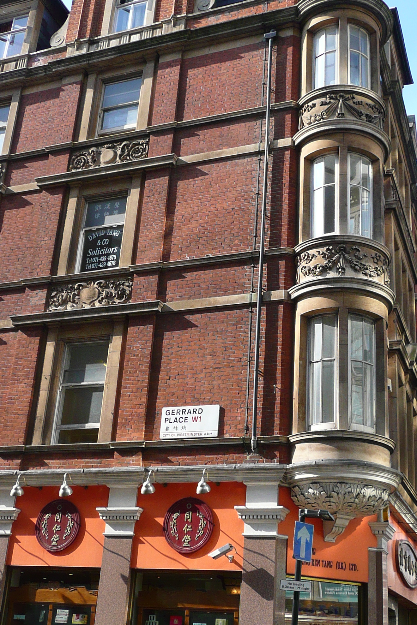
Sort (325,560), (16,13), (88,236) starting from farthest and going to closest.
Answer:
1. (16,13)
2. (88,236)
3. (325,560)

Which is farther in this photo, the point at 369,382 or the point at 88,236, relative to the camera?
the point at 88,236

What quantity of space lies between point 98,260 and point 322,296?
6204 millimetres

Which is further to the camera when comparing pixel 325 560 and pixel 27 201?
pixel 27 201

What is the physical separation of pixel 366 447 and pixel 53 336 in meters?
8.10

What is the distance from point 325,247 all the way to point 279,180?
90.5 inches

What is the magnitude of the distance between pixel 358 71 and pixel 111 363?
9324 mm

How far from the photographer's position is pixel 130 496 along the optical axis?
15974 millimetres

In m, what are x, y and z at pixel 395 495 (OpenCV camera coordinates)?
(4.16, 4.08, 16.66)

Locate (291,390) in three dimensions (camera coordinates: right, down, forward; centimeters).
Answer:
(175, 165, 1580)

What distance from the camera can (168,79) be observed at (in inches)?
787

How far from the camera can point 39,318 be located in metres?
18.5

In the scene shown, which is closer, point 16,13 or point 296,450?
point 296,450

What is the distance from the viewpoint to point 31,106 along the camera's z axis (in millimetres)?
21855

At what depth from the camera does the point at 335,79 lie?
18008 millimetres

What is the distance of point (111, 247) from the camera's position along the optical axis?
19082 millimetres

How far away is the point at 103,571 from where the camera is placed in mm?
15575

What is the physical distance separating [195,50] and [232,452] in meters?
11.0

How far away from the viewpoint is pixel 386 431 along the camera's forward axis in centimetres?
1580

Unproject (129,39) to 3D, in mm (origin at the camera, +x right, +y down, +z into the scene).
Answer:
(-2214, -7693, 20998)

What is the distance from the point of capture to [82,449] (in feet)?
55.6

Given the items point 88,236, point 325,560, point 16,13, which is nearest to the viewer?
point 325,560

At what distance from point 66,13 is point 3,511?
1612cm
